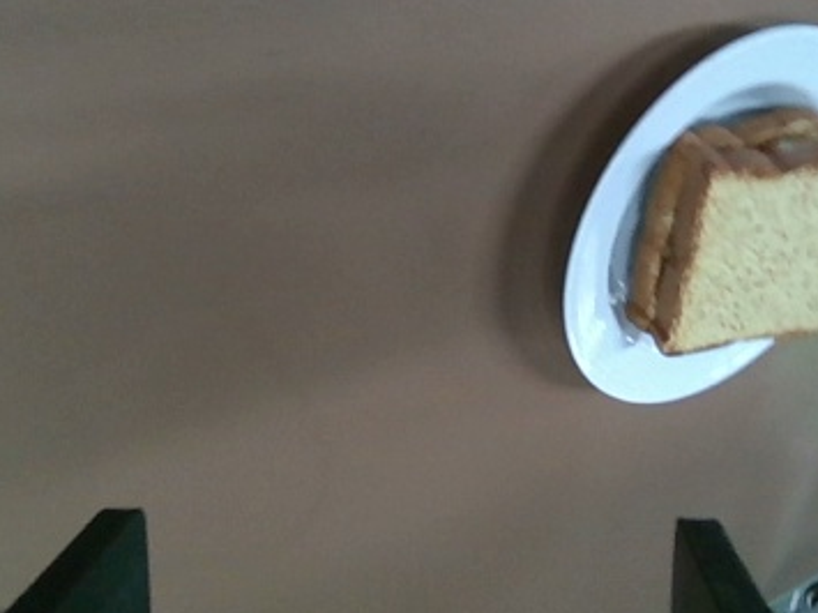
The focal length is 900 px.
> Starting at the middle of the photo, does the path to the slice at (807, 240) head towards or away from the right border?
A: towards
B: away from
A
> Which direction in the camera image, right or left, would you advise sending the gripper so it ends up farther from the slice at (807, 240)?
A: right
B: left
B
